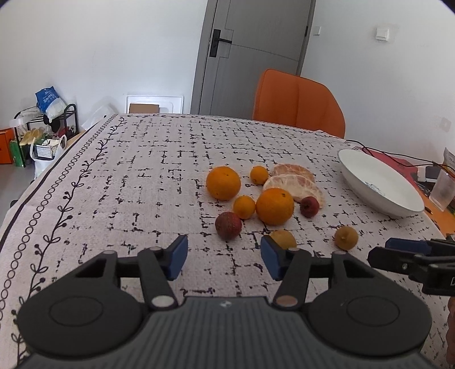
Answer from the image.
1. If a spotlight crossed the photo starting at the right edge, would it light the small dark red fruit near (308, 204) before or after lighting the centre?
before
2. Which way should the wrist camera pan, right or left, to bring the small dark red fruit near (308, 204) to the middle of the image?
right
